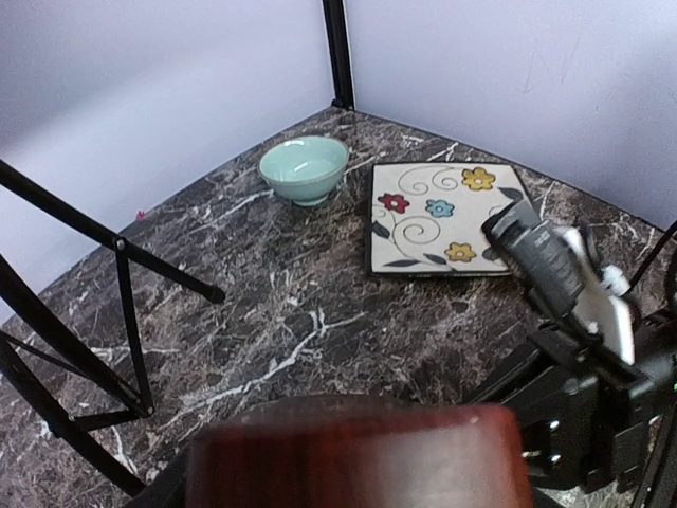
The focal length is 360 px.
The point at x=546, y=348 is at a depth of 0.159 meters.
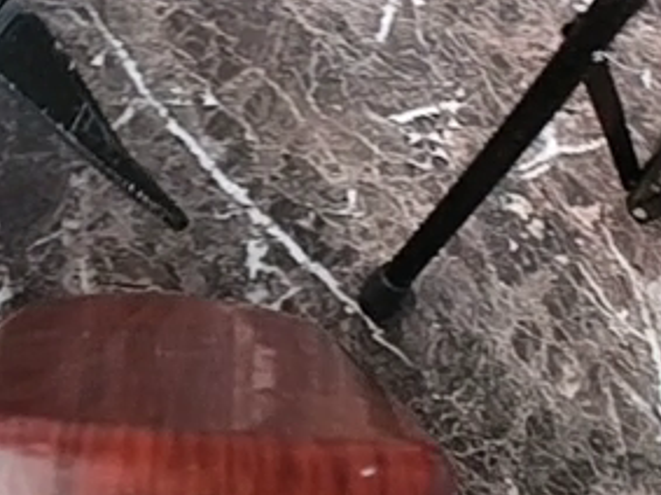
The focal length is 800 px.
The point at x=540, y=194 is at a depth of 0.394 meters.
